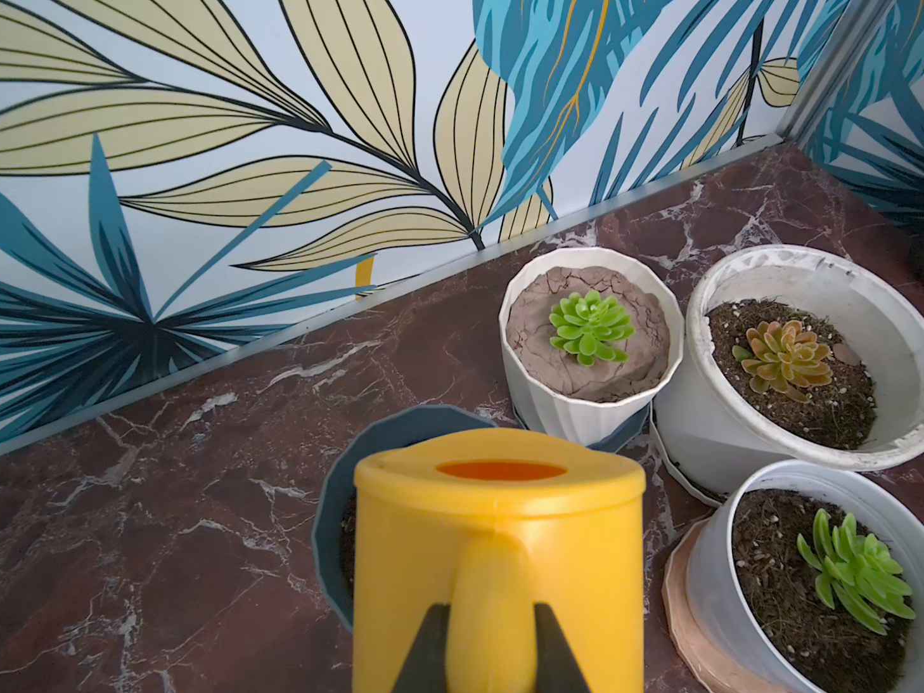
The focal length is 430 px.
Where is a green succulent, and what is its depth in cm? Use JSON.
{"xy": [853, 561], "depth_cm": 31.9}
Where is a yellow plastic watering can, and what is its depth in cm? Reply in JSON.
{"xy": [498, 598], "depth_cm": 7.8}
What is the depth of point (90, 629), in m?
0.38
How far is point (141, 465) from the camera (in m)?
0.46
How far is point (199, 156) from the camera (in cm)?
32.7
